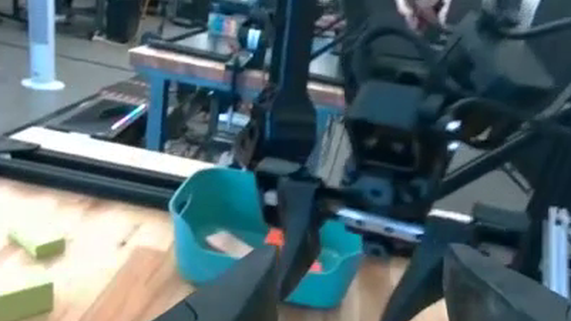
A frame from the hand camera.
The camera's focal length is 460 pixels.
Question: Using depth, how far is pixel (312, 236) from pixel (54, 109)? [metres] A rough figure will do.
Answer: About 3.4m

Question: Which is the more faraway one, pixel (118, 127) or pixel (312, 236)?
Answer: Pixel (118, 127)

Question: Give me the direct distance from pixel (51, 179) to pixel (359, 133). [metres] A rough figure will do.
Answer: About 0.5m

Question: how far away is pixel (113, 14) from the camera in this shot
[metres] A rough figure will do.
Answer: About 5.0m

